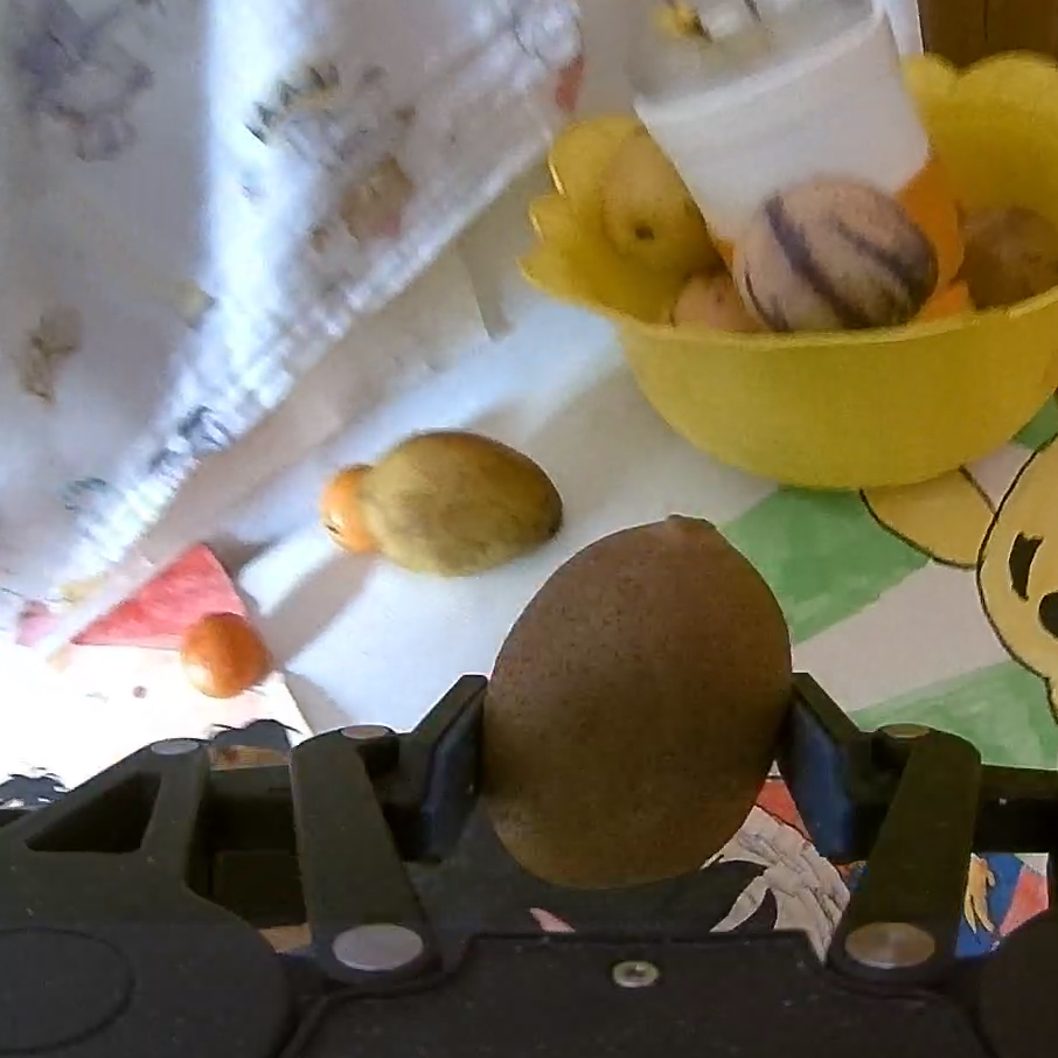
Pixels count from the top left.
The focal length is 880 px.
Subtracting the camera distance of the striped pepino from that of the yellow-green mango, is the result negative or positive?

Positive.

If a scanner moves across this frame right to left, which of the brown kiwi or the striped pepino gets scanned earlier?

The striped pepino.

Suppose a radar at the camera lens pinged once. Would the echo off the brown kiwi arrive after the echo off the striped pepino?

No.

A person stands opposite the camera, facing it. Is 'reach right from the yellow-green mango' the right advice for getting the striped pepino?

No.

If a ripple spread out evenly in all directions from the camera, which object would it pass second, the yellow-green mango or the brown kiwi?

The yellow-green mango.

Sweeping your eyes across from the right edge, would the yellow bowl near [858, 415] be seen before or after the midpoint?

Before.

